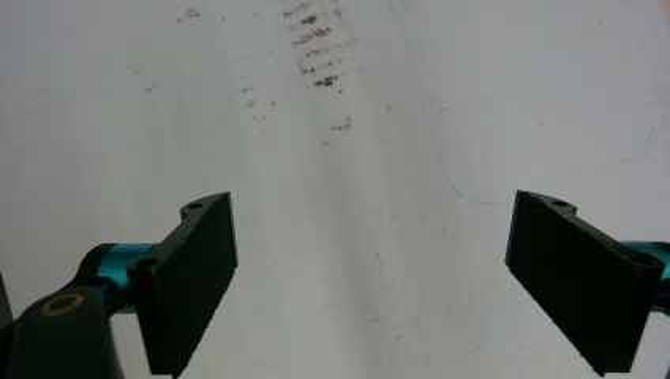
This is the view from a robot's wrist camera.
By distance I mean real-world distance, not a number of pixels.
Straight-line distance, pixel (38, 288) to pixel (313, 144): 204 mm.
When pixel (38, 288) and pixel (637, 324) are compared by camera distance, the farther is pixel (38, 288).
The 3D distance between pixel (443, 259) and pixel (561, 49) comes to 179 mm.
The straight-line distance between pixel (318, 360) and pixel (160, 142) is 181 mm.
The range from the camera to pixel (318, 360) is 229 mm.
